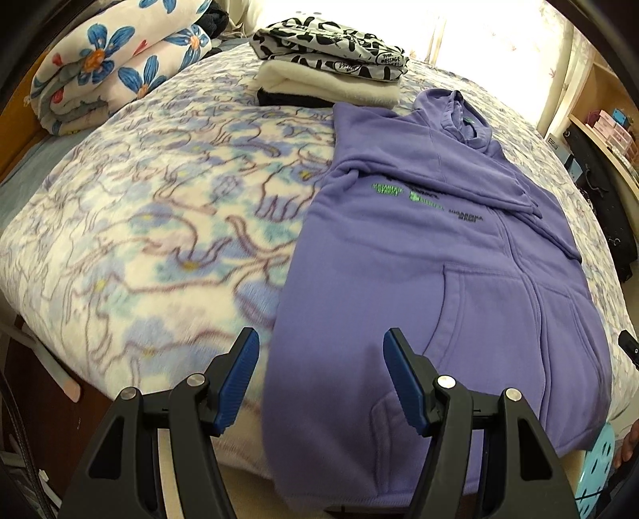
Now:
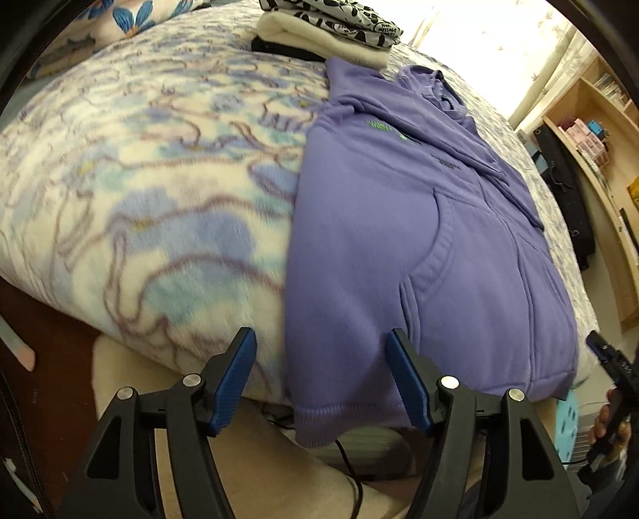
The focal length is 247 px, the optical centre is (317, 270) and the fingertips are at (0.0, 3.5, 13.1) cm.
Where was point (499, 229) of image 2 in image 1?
[520, 296]
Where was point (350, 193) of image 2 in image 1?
[334, 309]
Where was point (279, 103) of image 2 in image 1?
[279, 180]
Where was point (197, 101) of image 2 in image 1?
[197, 190]
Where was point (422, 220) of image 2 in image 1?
[420, 318]
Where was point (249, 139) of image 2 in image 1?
[243, 240]
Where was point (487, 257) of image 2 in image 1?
[497, 345]
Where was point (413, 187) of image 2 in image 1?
[417, 272]
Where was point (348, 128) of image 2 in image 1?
[349, 203]
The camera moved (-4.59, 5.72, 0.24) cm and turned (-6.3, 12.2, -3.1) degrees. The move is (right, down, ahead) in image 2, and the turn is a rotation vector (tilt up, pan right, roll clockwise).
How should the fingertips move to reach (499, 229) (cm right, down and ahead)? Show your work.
Match in image 1: (520, 296)
Lens distortion: noticeable, but triangulation still works here
Without the rotation = (520, 296) rotated by (6.3, -12.2, 3.1) degrees = (442, 275)
Disparity in x = 442 - 499 = -57 px
Pixels from centre = 442 - 317 = 125 px
Depth = (focal length * move right - pixels from centre * move ahead) / disparity = (247 * (-4.59) - 125 * 0.24) / (-57) = (-1133.73 - 30) / (-57) = -1163.73 / (-57) = 20.4 cm
Right of the camera ~ 18.9 cm
Down from the camera ~ -4.3 cm
Offset = (right, down, depth) - fingertips = (18.9, -4.3, 20.4) - (0.0, 3.5, 13.1) = (18.9, -7.8, 7.3) cm
Between the fingers? no
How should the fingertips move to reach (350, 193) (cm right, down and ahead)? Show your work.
Match in image 1: (334, 309)
Lens distortion: small
Without the rotation = (334, 309) rotated by (6.3, -12.2, 3.1) degrees = (280, 281)
Disparity in y = 281 - 193 = 88 px
Pixels from centre = 281 - 270 = 11 px
Depth = (focal length * move down - pixels from centre * move ahead) / disparity = (247 * 5.72 - 11 * 0.24) / 88 = (1412.84 - 2.64) / 88 = 1410.2 / 88 = 16.0 cm
Right of the camera ~ 2.2 cm
Down from the camera ~ -5.3 cm
Offset = (right, down, depth) - fingertips = (2.2, -5.3, 16.0) - (0.0, 3.5, 13.1) = (2.2, -8.8, 2.9) cm
Between the fingers? no
